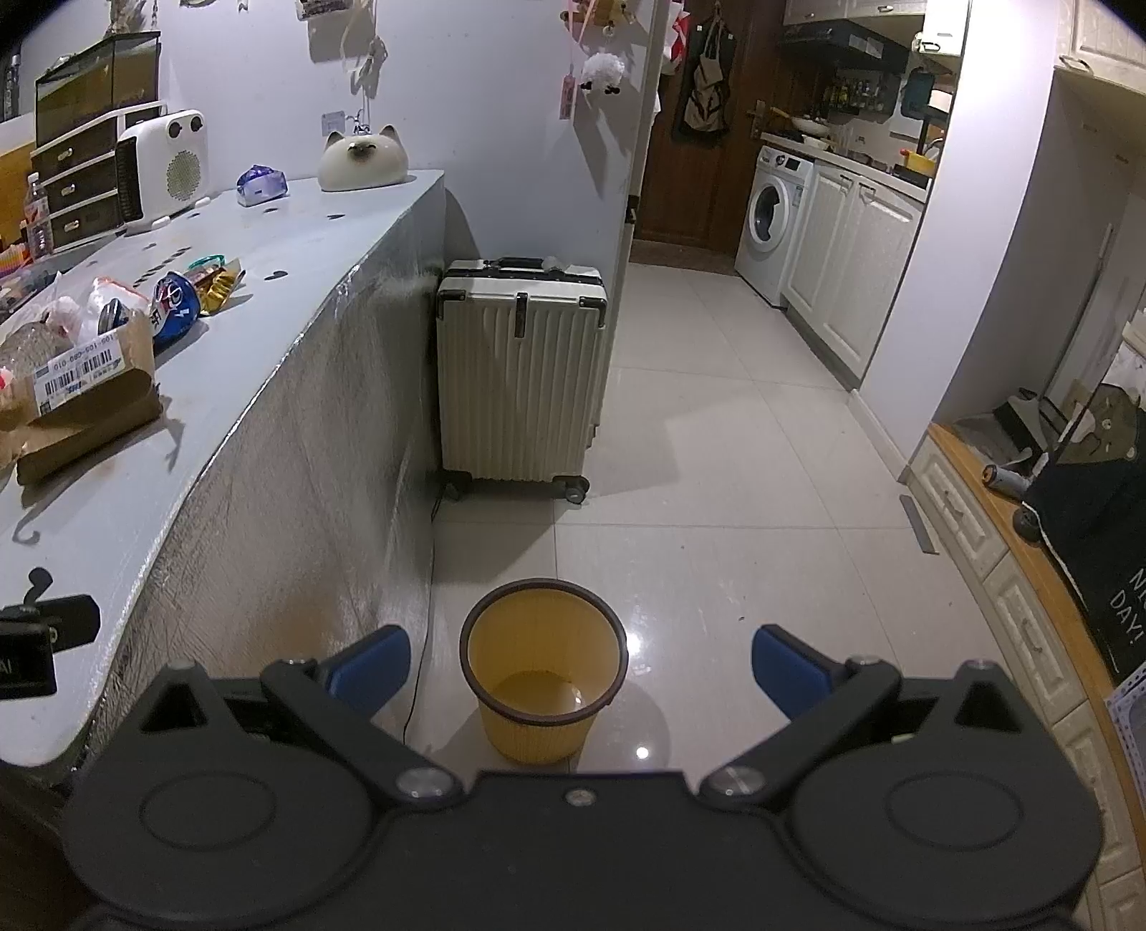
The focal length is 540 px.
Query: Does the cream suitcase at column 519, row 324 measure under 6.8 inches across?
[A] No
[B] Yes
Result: A
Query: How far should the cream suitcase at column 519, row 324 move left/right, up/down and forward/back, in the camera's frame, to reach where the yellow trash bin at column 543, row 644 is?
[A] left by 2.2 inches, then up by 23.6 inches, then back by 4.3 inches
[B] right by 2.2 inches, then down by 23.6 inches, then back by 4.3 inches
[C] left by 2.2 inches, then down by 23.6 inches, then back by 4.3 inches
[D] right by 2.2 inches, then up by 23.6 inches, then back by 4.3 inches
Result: B
